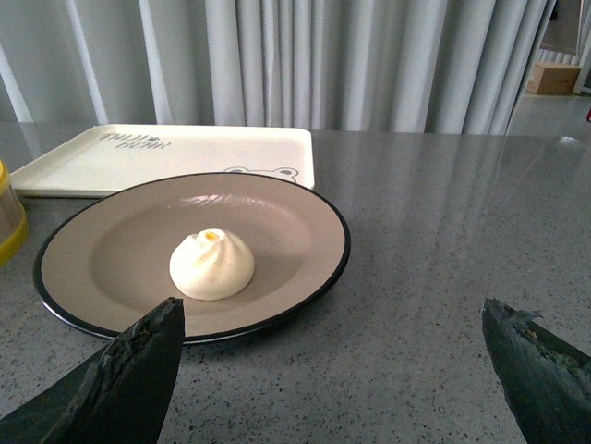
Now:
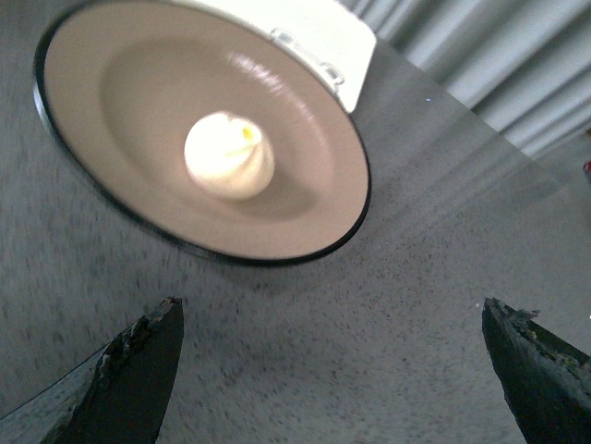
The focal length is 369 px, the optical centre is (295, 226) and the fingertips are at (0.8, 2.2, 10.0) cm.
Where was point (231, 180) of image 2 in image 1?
[216, 278]
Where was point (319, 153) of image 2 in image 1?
[291, 225]
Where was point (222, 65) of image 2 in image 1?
[184, 210]
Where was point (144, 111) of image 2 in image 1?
[133, 270]
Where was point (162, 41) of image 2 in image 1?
[129, 217]
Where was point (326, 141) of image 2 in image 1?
[293, 214]
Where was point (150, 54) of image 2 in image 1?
[125, 229]
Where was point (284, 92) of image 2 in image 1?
[242, 200]
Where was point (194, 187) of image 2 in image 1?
[194, 301]
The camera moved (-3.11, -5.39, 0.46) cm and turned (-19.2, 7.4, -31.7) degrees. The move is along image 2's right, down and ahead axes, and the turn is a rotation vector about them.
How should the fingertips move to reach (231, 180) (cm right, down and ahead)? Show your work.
In image 1: (216, 278)
Lens distortion: small
Corrected for the turn = (216, 278) rotated by (19.2, -7.4, 31.7) degrees = (181, 92)
Parallax in y = 92 - 180 = -88 px
Pixels from centre = 92 - 226 = -134 px
Depth = (focal length * move down - pixels from centre * move ahead) / parallax = (369 * (-5.39) - (-134) * 0.46) / (-88) = (-1988.91 - (-61.64)) / (-88) = -1927.27 / (-88) = 21.9 cm
Right of the camera = (x - centre x) * depth / focal length = (231 - 295) * 21.9 / 369 = -3.8 cm
Down from the camera = (y - centre y) * depth / focal length = (180 - 226) * 21.9 / 369 = -2.7 cm
From the fingertips = (right, down, depth) - fingertips = (-3.8, -2.7, 21.9) - (0.8, 2.2, 10.0) = (-4.6, -4.9, 11.9) cm
Between the fingers? no
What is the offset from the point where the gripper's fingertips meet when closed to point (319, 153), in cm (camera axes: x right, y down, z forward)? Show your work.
In image 1: (291, 225)
Lens distortion: small
Corrected for the turn = (291, 225) rotated by (19.2, -7.4, 31.7) degrees = (280, 87)
Parallax in y = 87 - 153 = -66 px
Pixels from centre = 87 - 226 = -139 px
Depth = (focal length * move down - pixels from centre * move ahead) / parallax = (369 * (-5.39) - (-139) * 0.46) / (-66) = (-1988.91 - (-63.94)) / (-66) = -1924.97 / (-66) = 29.2 cm
Right of the camera = (x - centre x) * depth / focal length = (319 - 295) * 29.2 / 369 = 1.9 cm
Down from the camera = (y - centre y) * depth / focal length = (153 - 226) * 29.2 / 369 = -5.8 cm
From the fingertips = (right, down, depth) - fingertips = (1.9, -5.8, 29.2) - (0.8, 2.2, 10.0) = (1.1, -8.0, 19.2) cm
Between the fingers? no
